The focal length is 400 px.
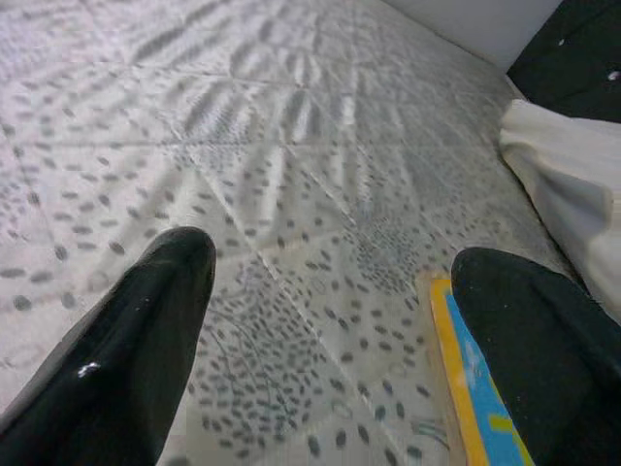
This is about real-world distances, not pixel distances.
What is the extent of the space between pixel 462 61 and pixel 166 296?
1231mm

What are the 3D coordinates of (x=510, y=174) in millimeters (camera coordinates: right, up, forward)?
(305, 89, 611)

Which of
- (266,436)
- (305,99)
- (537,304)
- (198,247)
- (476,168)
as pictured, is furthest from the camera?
(476,168)

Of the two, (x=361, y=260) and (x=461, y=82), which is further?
(x=461, y=82)

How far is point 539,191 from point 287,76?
370 millimetres

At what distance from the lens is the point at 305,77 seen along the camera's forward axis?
483 millimetres

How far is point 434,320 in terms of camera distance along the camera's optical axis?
27.3cm

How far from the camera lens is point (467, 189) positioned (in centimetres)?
48.3

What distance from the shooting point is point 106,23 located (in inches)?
13.95

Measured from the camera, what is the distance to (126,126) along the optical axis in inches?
10.67

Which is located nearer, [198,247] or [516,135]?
[198,247]

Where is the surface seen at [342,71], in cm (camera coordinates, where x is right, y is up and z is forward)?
(3.9, 23.1, 56.6)

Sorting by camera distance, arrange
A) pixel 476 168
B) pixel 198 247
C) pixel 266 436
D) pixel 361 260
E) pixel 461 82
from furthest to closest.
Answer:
pixel 461 82 > pixel 476 168 > pixel 361 260 > pixel 266 436 > pixel 198 247

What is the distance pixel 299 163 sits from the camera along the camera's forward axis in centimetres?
33.9

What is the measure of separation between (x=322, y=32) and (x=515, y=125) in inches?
13.67

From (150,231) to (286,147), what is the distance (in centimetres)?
16.3

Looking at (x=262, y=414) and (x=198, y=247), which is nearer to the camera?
(x=198, y=247)

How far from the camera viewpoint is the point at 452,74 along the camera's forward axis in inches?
36.84

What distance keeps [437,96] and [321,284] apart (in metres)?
0.593

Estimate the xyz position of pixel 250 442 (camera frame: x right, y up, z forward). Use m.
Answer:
(-0.027, -0.090, 0.167)

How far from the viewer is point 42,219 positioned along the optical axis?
7.66 inches

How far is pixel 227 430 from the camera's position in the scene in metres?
0.166

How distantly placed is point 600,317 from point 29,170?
0.833 feet
